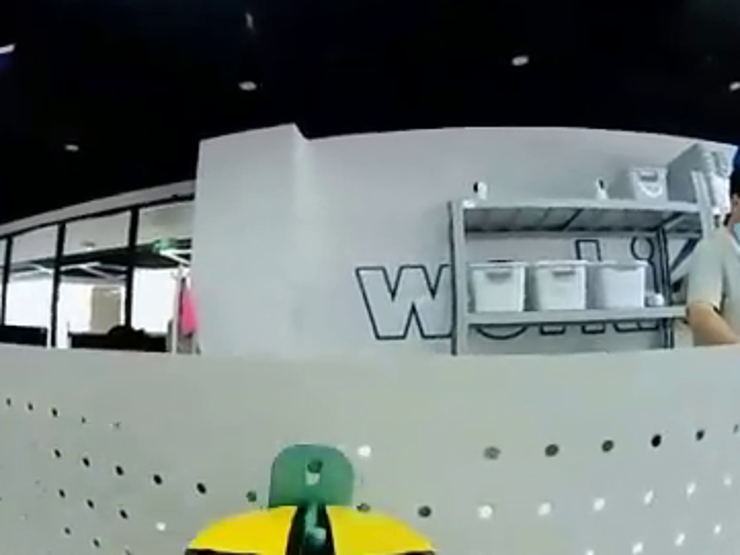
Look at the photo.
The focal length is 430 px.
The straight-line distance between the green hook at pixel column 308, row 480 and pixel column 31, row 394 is 0.20 m.
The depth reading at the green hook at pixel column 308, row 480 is 0.11 m.
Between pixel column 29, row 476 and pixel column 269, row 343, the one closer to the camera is pixel column 29, row 476.
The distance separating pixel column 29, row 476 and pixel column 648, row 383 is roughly 0.34 m.
